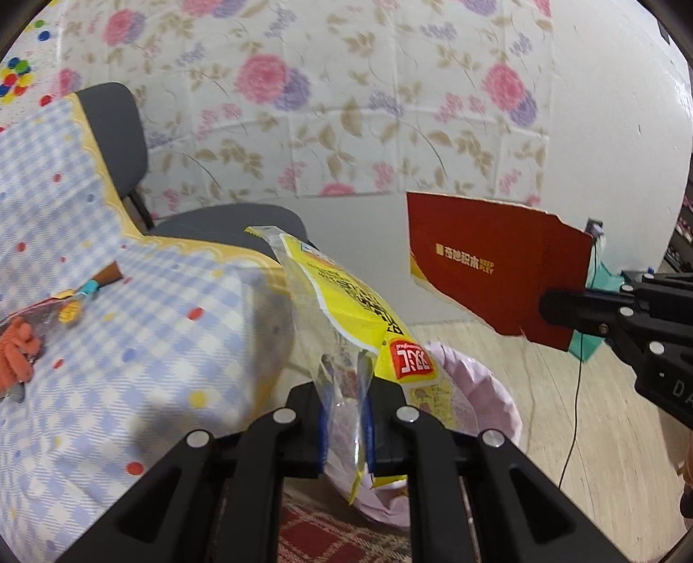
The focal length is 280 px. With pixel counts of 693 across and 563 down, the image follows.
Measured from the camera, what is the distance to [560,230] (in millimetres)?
97

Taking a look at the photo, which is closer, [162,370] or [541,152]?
[162,370]

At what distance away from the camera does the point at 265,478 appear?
0.166ft

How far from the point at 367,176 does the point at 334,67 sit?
24.5cm

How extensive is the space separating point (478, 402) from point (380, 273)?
420mm

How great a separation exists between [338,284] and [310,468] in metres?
0.095

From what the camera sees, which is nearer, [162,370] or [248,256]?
[162,370]

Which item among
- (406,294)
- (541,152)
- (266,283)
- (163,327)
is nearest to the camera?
(163,327)

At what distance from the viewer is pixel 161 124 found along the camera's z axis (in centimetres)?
44.8

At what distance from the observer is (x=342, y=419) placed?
0.077 m

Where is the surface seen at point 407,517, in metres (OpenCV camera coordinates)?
(0.068, 0.256, 0.216)

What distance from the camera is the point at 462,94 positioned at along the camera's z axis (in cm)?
43.7

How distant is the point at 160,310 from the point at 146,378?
81 mm

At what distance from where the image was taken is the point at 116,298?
24.4 cm

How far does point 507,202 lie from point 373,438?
0.684m

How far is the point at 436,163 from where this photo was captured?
0.536 meters

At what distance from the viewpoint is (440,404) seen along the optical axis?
0.458 feet

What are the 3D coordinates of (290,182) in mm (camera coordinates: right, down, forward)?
(-119, -213, 561)

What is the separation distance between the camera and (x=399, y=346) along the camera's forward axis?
0.464 ft

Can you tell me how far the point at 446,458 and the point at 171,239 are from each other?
0.415 m

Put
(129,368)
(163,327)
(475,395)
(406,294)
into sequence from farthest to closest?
(406,294)
(475,395)
(163,327)
(129,368)

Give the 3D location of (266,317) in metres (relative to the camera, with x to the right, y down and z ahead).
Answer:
(-0.072, 0.032, 0.241)

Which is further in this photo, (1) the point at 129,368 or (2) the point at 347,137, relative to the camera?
(2) the point at 347,137
